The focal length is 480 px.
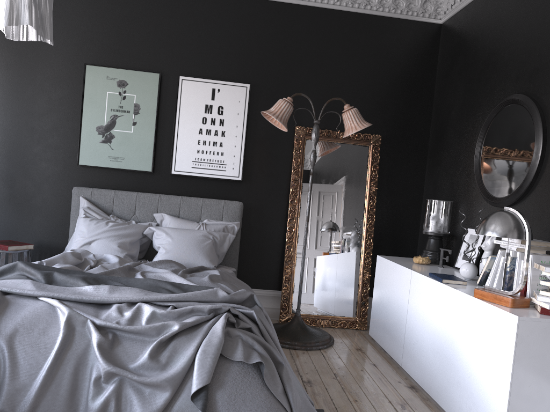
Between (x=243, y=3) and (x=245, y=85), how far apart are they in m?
0.89

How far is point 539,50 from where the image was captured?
3.63 meters

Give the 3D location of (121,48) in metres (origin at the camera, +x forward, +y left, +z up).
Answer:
(5.08, 1.64, 1.78)

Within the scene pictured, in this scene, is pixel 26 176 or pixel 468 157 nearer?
pixel 468 157

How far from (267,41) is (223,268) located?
2530mm

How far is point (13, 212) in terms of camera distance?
5059mm

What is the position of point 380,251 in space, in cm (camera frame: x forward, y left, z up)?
(550, -121, -41)

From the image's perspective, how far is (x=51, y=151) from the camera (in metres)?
5.06

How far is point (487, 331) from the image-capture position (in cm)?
285

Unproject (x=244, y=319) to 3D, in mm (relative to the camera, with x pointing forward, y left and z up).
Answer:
(2862, 186, -629)

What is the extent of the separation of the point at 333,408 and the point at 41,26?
2820 mm

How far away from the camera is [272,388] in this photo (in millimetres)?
2604

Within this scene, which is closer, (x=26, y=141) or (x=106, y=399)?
(x=106, y=399)

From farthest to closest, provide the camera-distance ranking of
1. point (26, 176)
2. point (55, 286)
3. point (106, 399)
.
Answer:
point (26, 176), point (55, 286), point (106, 399)

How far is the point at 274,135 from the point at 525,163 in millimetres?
2586

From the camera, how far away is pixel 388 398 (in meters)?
3.49

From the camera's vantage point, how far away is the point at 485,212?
13.7 ft

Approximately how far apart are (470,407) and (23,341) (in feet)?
8.62

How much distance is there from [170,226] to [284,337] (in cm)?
161

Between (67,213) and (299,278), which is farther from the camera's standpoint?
(67,213)

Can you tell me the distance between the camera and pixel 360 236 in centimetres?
534

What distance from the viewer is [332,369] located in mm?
3975

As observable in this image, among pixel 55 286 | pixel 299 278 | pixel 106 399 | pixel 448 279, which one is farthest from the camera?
pixel 299 278
